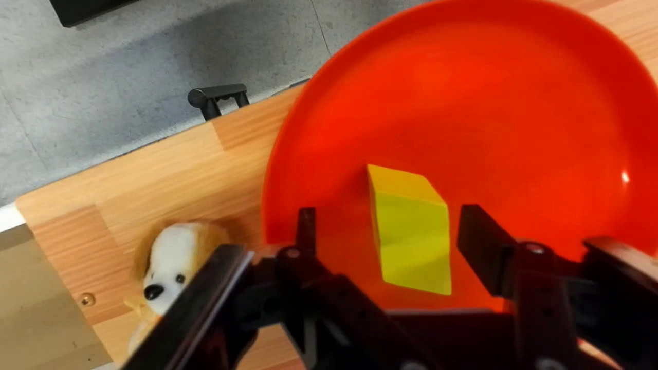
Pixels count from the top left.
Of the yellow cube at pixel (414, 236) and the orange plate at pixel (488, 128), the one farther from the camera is the orange plate.
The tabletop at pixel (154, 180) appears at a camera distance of 186 mm.
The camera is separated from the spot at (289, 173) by 182 mm.
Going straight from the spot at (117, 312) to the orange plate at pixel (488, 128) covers 209 mm.
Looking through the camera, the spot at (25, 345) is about 310 mm away.
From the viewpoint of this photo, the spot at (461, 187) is 185 mm away.
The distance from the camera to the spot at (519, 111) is 171 mm.
